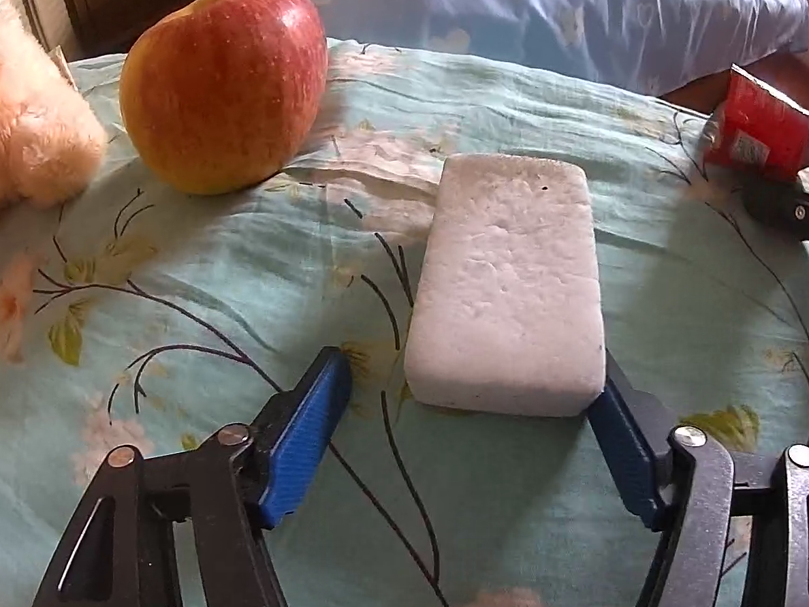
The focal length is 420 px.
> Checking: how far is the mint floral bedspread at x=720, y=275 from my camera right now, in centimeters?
14.4 cm
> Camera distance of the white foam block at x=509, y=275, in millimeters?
106 mm
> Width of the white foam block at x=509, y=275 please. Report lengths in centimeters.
4.6 cm
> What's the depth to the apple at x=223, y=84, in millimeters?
111 mm
